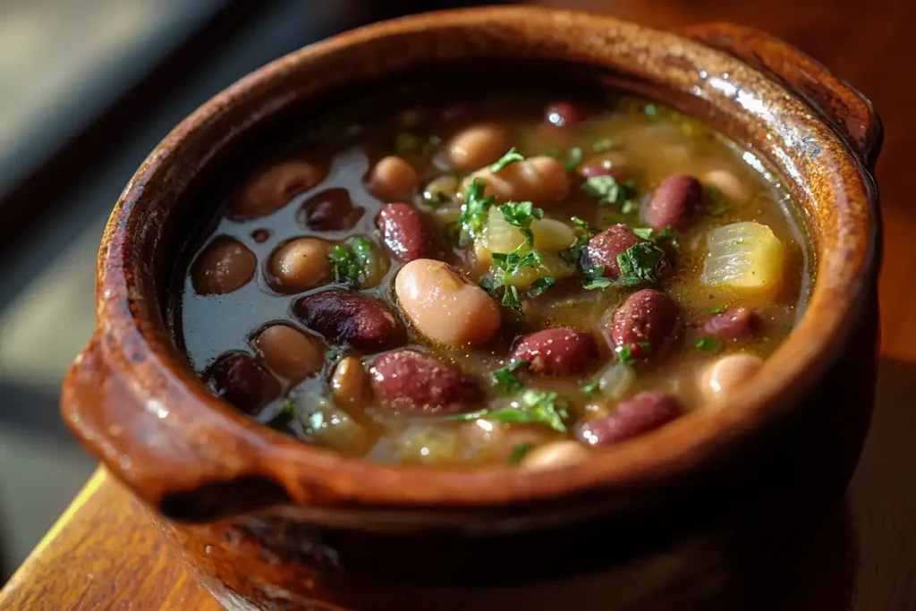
Tell me the width of the diced potato at (x=744, y=258) in the real world.
around 0.013 m
Can you estimate how wide the red kidney bean at (x=422, y=383) actually is?
around 0.009 m
How big is the red kidney bean at (x=422, y=383) along its longest side?
around 0.018 m
The chopped parsley at (x=527, y=411) — depth?
around 0.229 m
The red kidney bean at (x=422, y=383) — depth?
around 0.229 m
